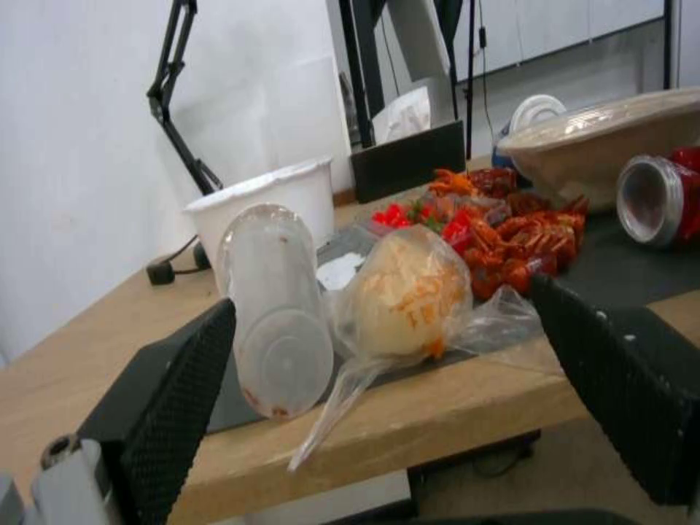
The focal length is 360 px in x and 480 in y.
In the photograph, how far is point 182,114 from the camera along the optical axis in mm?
758

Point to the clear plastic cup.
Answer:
[273,320]

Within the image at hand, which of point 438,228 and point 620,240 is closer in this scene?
point 620,240

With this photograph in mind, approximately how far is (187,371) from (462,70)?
2.655 meters

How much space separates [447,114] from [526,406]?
2.623 m

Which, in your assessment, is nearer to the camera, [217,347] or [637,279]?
[217,347]

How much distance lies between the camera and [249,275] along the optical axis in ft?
0.775

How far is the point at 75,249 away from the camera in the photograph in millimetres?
811

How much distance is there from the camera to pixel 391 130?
2.399 ft

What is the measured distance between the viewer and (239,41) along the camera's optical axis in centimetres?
73.3

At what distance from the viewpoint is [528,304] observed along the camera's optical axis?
228mm

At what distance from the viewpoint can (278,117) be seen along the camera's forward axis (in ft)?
2.390

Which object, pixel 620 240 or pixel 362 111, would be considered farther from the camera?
pixel 362 111

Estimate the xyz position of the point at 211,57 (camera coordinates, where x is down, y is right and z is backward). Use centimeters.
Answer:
(-33.4, -29.5, -73.7)

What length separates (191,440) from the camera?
9.0 cm

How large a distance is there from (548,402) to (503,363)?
0.028 metres

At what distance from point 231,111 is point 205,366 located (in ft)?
2.467

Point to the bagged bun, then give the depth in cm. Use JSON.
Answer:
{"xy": [407, 291], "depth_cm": 20.8}

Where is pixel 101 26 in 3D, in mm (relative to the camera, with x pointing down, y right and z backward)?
(-376, -517, -718)
